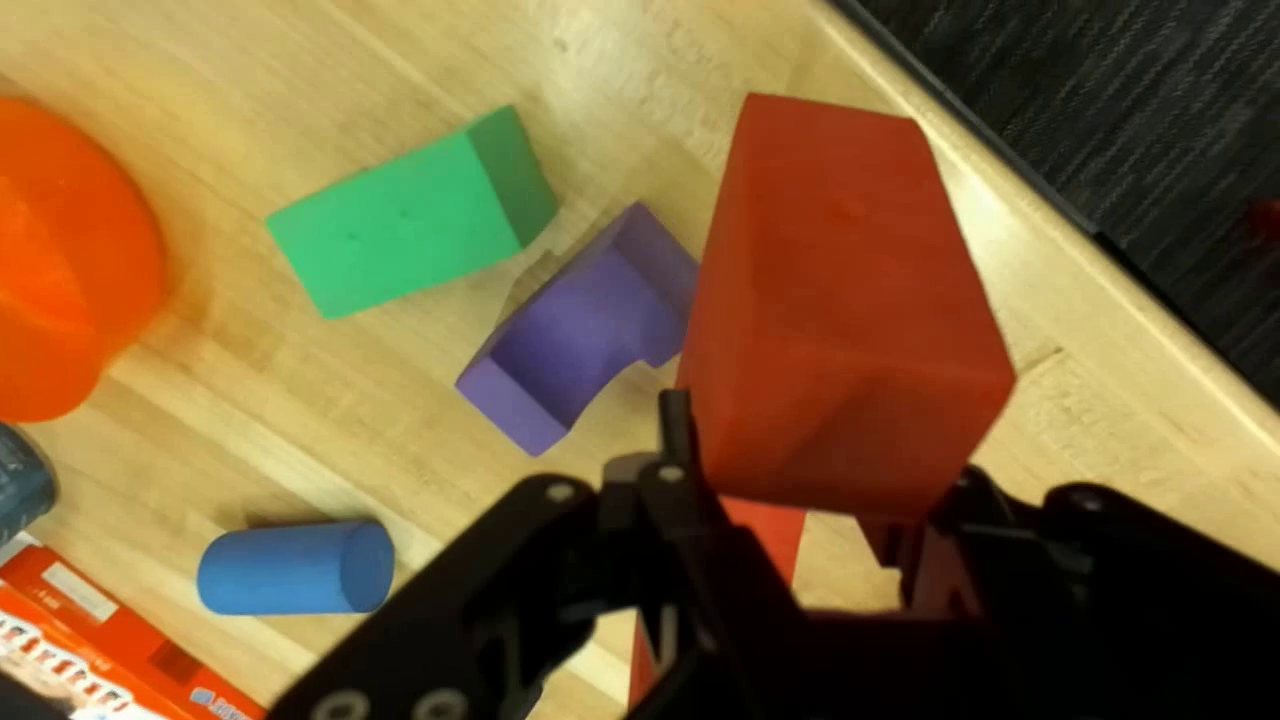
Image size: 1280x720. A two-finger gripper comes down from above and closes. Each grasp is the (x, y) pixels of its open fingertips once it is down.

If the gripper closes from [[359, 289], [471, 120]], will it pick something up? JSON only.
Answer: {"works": false, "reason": "finger_hits_object"}

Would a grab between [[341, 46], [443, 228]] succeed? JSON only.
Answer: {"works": false, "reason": "finger_hits_object"}

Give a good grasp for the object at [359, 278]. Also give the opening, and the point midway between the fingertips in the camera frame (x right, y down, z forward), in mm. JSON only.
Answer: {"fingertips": [[381, 114], [474, 284]], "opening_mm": 60, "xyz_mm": [-68, -50, 236]}

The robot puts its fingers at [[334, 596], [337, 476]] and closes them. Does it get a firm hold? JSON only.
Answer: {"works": true}

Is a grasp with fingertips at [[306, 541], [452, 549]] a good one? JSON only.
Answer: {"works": false, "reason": "finger_hits_object"}

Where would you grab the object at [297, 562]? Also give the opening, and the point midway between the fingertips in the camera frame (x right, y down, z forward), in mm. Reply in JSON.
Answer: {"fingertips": [[336, 479], [387, 603]], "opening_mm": 73, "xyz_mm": [-122, 82, 324]}

